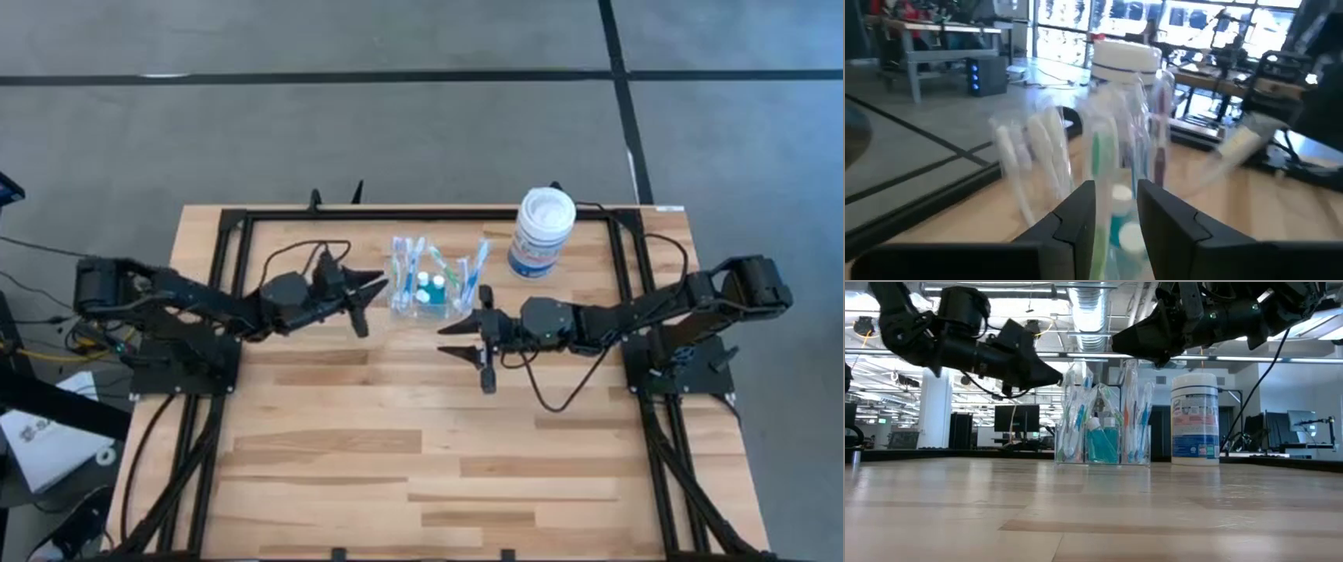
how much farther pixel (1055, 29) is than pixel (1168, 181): 14.7 feet.
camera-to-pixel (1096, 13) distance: 14.9 feet.
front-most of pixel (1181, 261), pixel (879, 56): Pixel (1181, 261).
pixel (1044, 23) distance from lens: 16.2 feet.
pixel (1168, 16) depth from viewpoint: 12.9 feet.
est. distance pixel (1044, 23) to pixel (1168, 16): 7.9 feet.
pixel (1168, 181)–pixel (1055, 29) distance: 16.7 feet.
